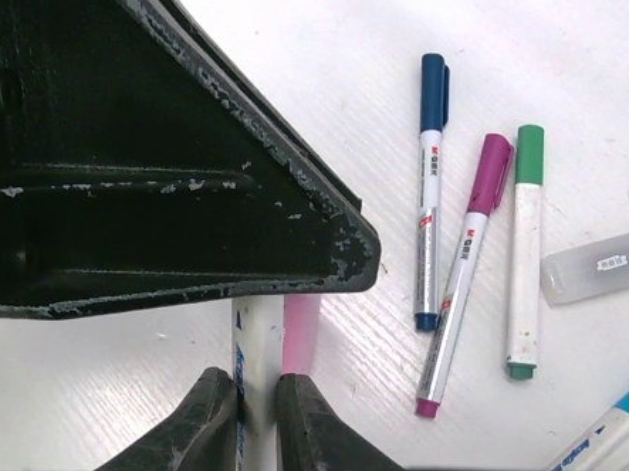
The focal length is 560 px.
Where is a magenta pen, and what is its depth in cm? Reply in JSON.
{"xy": [496, 156], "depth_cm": 26.6}
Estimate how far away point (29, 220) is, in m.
0.10
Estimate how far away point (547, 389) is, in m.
0.26
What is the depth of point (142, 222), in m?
0.11
